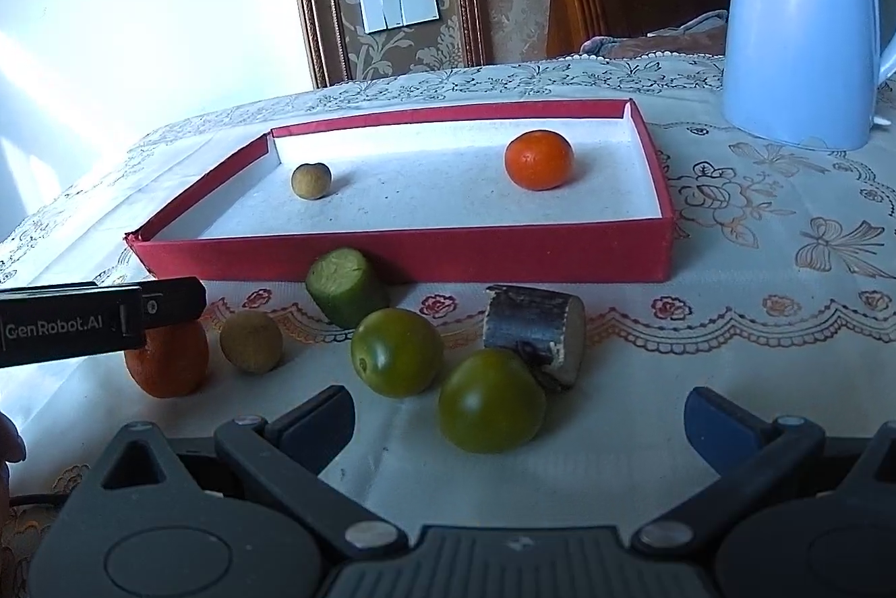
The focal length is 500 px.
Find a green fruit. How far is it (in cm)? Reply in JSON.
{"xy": [491, 405], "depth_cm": 14.6}
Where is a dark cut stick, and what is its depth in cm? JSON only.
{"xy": [535, 322], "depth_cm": 17.0}
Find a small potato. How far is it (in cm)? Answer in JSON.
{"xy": [311, 179], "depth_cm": 32.7}
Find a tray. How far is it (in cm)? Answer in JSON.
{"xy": [423, 194], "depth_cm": 32.5}
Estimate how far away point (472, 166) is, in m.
0.354
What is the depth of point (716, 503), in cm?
6.2
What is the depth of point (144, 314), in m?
0.146
